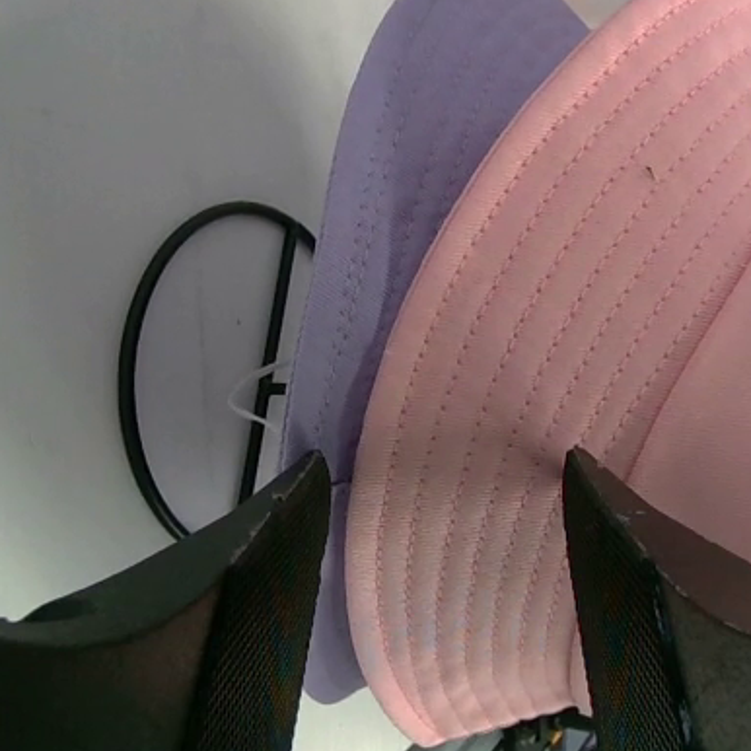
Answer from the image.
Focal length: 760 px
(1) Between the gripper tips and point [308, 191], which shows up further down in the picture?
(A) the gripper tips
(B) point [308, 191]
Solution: (A)
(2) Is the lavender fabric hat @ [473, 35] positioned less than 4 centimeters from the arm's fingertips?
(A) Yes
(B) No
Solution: (B)
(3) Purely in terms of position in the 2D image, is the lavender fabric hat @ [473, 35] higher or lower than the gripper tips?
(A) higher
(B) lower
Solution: (A)
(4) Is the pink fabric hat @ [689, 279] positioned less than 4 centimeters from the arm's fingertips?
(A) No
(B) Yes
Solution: (A)
